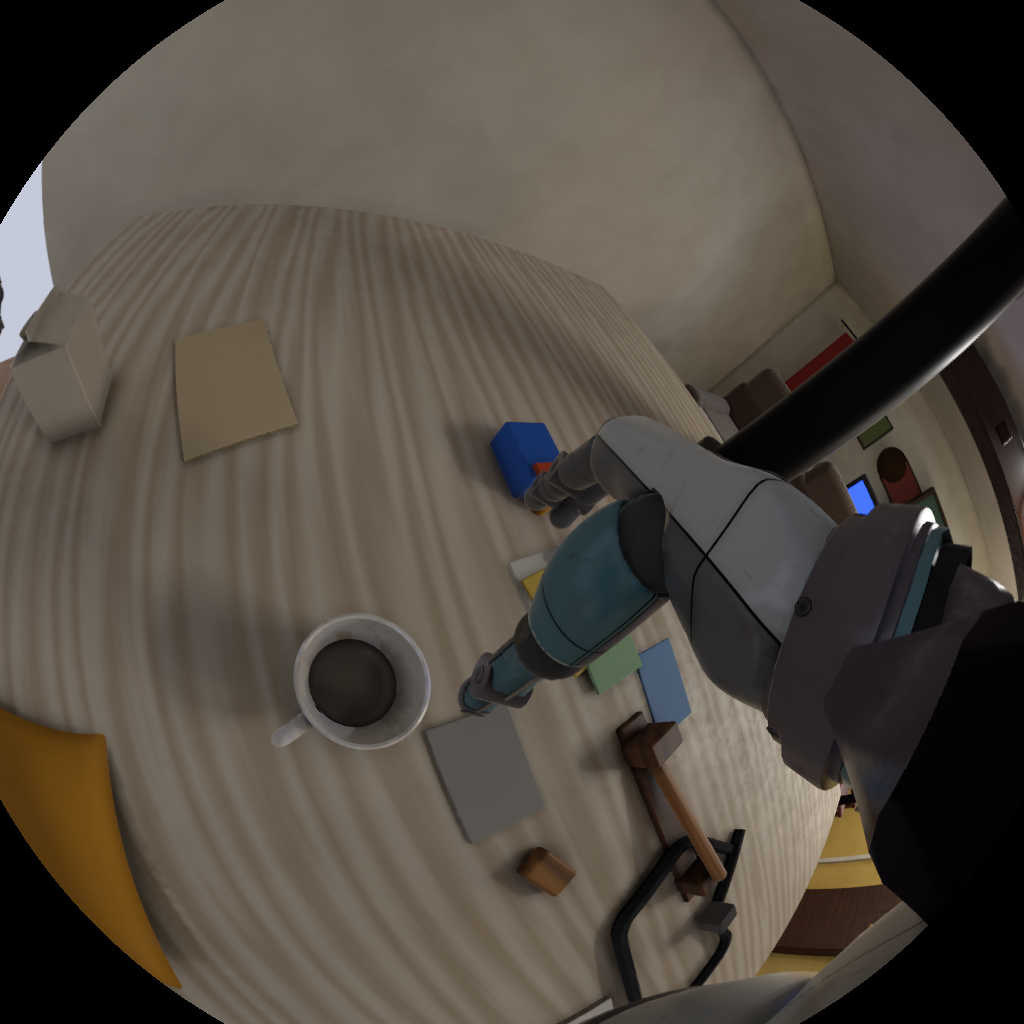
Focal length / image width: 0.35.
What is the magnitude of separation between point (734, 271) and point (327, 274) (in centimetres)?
324.1

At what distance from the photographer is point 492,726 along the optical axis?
29.9 centimetres

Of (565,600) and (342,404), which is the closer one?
(565,600)

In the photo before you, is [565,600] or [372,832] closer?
[565,600]

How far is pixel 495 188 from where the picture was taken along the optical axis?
3.933 feet

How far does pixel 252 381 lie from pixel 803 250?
4.23m

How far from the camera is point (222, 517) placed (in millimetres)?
260

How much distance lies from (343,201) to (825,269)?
15.238 ft

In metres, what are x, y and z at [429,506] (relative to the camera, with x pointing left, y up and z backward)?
(0.092, 0.006, -0.387)

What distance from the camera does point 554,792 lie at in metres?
0.29

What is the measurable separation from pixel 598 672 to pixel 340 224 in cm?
106.6

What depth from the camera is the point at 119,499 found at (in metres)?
0.20

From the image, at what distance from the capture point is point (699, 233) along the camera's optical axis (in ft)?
5.59

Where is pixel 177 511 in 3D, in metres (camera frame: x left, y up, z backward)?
(0.323, 0.000, -0.234)

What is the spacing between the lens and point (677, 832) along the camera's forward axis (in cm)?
31.0

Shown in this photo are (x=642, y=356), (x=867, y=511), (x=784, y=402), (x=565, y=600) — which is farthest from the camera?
(x=867, y=511)

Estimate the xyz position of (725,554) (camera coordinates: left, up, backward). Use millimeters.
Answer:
(-47, -9, -67)

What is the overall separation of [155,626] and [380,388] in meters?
0.38

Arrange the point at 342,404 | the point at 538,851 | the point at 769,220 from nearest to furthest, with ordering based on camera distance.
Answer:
the point at 538,851 → the point at 342,404 → the point at 769,220

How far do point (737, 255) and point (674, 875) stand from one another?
3.52 meters

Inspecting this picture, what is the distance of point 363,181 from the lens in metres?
0.94

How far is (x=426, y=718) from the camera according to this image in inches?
10.96

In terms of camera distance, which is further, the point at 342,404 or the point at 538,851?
the point at 342,404
